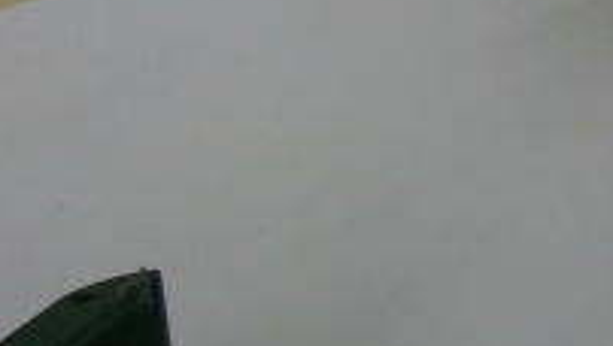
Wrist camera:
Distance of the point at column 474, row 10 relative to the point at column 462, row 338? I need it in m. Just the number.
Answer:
0.20
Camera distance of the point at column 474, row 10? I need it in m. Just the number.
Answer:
0.34
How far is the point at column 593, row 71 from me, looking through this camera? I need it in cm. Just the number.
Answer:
29
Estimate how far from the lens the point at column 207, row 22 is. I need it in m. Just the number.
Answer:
0.34
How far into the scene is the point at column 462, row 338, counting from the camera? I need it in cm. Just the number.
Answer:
19
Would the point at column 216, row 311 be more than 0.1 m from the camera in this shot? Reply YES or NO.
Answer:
YES.
